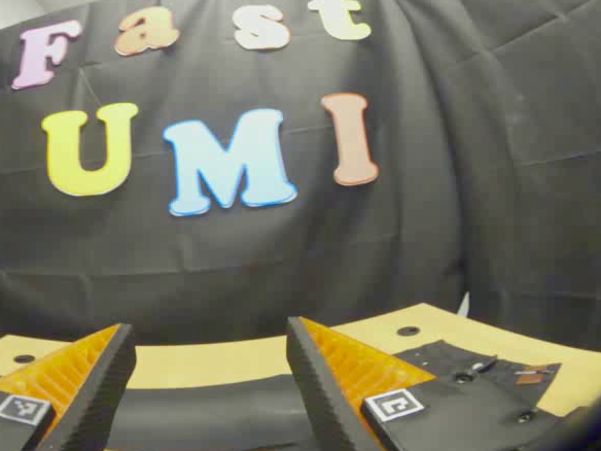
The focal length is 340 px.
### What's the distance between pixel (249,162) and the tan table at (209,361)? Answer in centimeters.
Just about 72.7 centimeters.

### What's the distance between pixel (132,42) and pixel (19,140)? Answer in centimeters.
Just about 69.1 centimeters.

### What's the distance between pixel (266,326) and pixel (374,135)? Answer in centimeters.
Just about 88.2 centimeters.

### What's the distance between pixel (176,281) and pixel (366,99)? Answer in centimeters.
Just about 103.8 centimeters.

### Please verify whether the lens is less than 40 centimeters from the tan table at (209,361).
no

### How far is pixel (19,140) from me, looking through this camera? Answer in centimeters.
Its depth is about 91.6 centimeters.

